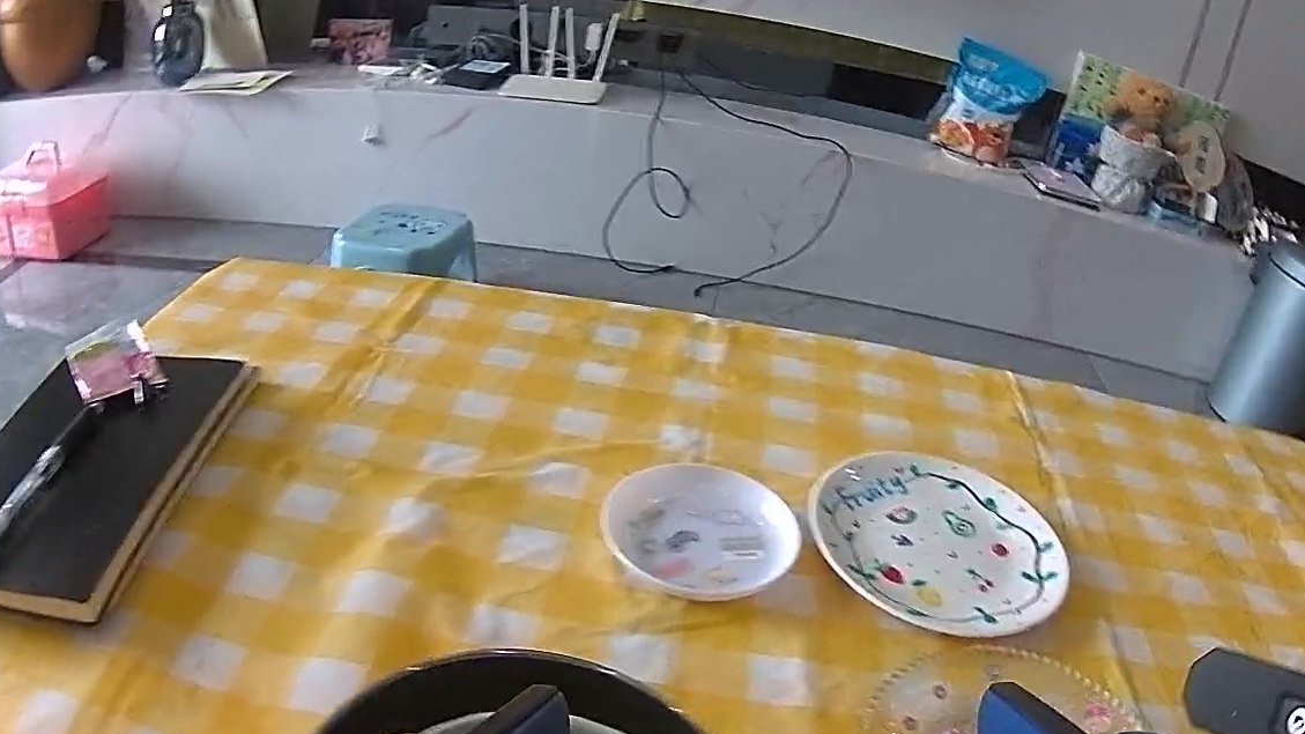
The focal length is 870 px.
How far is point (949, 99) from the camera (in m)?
1.62
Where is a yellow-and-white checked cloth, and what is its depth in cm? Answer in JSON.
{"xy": [398, 502], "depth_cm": 40.2}
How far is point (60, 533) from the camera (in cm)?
30.3
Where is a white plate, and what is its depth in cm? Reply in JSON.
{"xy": [931, 539], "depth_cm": 45.6}
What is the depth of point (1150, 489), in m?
0.56
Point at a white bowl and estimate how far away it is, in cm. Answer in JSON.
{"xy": [687, 528], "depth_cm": 42.8}
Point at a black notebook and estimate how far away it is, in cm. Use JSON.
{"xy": [71, 549], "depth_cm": 29.8}
